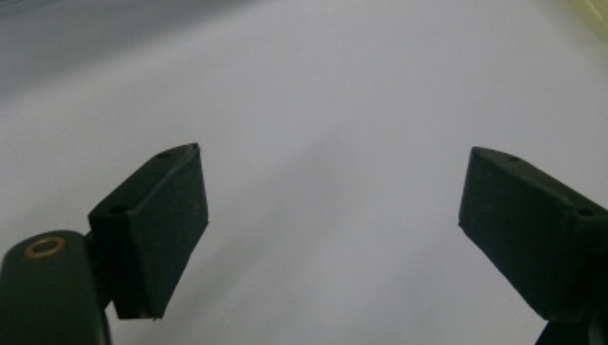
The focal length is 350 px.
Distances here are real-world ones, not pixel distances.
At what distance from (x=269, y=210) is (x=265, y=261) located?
22 mm

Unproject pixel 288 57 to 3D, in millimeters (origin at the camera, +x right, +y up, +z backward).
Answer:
(-8, 64, -197)

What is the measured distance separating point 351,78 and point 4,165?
0.542ft

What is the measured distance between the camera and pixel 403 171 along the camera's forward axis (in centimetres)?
18.4

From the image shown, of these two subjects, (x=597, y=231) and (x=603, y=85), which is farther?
(x=603, y=85)

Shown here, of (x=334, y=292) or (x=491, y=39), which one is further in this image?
(x=491, y=39)

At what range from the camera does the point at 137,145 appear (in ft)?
0.508

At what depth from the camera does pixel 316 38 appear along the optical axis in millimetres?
208

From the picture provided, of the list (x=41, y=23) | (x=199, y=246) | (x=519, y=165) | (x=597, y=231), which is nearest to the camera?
(x=597, y=231)

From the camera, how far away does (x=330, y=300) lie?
5.78 inches

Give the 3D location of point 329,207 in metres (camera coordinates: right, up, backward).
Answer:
(0.012, -0.016, -0.164)

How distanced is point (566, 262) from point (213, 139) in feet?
0.454

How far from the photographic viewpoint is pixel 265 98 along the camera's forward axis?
0.181 metres

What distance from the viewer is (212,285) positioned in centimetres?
13.8

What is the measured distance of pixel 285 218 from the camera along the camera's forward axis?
0.157 m

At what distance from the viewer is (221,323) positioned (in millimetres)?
133

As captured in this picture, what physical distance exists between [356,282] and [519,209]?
0.277ft

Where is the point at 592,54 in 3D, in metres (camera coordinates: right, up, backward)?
(0.227, 0.093, -0.272)

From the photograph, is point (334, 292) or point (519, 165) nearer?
point (519, 165)

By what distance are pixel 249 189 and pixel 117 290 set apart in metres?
0.087

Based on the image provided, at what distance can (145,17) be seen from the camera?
0.185 meters

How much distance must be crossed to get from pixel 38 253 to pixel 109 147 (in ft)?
0.308

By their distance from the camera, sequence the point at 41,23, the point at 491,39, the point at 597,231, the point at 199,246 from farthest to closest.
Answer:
the point at 491,39 → the point at 41,23 → the point at 199,246 → the point at 597,231
